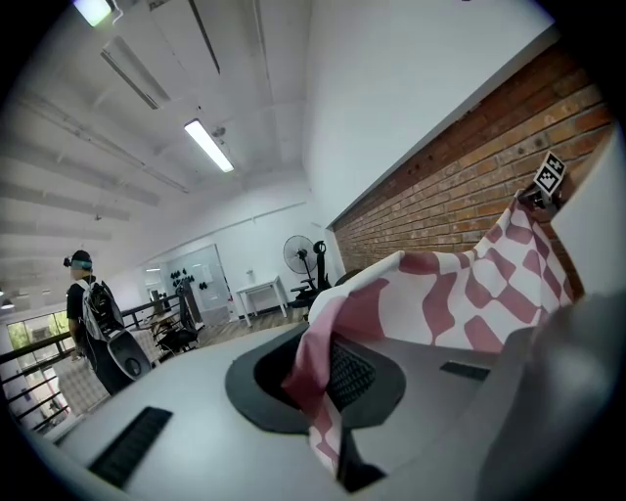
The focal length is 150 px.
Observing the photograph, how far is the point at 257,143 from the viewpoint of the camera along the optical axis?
7.547 feet

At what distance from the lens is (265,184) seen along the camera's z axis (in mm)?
3188

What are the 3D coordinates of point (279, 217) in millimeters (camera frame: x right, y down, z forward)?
(-697, -752, 3231)

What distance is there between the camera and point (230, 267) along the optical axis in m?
3.145

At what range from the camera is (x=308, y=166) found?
2811 millimetres

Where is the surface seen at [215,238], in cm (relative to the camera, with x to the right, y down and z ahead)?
(-221.4, -30.4, 311.6)

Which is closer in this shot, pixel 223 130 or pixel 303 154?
pixel 223 130

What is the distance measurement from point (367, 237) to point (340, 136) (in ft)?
3.764

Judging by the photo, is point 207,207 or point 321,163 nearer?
point 321,163

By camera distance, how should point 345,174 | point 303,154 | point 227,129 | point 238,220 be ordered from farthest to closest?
point 238,220, point 303,154, point 227,129, point 345,174

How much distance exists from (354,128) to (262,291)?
3263 millimetres

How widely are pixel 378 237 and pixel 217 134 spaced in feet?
7.818

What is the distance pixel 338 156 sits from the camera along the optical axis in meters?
1.408

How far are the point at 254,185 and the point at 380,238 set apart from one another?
3.004 metres

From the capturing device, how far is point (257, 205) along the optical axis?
3.181 metres

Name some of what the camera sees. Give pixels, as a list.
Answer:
- tablecloth [323, 383]
- person [83, 304]

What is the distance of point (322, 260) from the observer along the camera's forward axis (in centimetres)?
194.1

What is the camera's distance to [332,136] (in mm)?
1356
